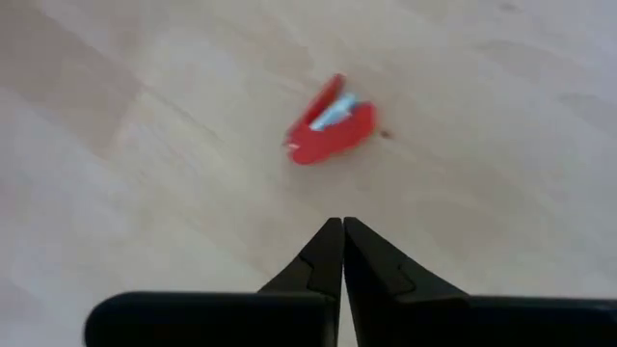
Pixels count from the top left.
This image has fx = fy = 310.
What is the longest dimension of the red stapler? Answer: That's around 37 mm.
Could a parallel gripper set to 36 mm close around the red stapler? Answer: yes
